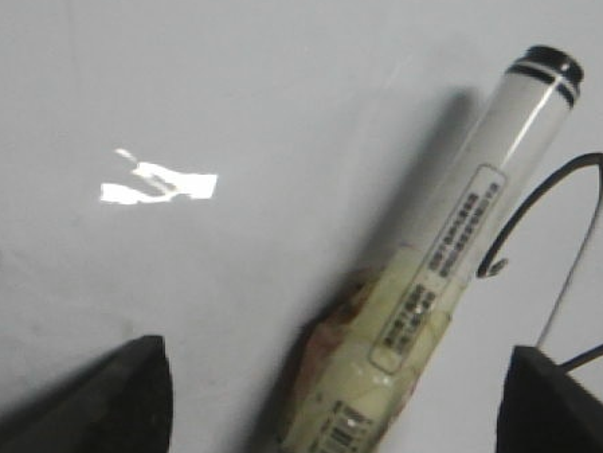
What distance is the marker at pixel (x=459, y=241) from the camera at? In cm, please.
approx. 12.0 centimetres

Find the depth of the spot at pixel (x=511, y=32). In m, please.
approx. 0.137 metres

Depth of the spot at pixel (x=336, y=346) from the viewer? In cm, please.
approx. 12.5 centimetres

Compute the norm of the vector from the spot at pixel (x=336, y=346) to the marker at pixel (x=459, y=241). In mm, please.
approx. 30 millimetres

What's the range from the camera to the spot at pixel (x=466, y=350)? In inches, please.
approx. 6.0 inches

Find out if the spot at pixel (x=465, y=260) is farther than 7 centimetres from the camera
yes

